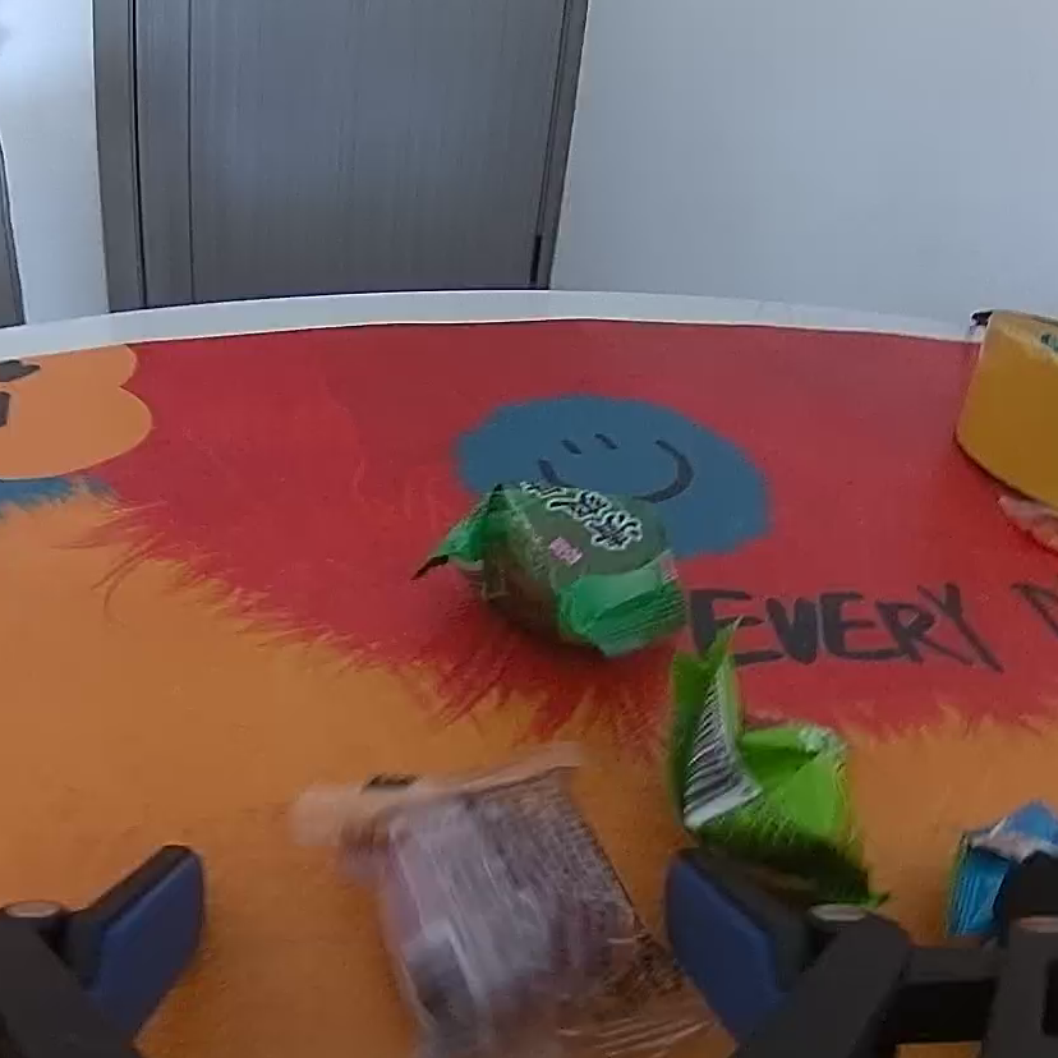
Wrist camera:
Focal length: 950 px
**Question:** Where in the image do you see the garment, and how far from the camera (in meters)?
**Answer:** Not in the image

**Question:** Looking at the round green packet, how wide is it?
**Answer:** Around 0.033m

